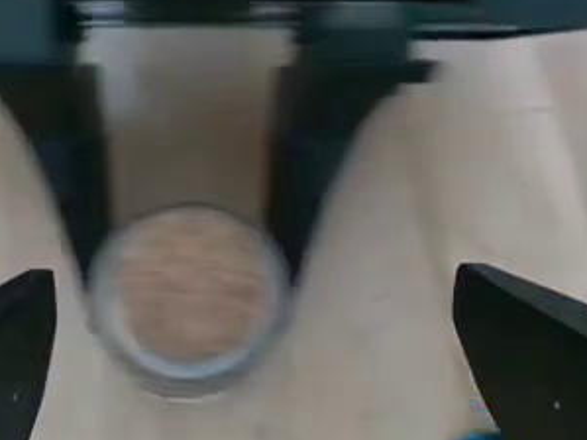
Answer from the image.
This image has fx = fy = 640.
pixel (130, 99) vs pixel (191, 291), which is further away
pixel (130, 99)
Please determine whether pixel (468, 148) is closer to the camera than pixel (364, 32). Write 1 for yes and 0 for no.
0
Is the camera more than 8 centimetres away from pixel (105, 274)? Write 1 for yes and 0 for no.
1
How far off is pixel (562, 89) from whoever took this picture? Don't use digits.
twenty-one centimetres
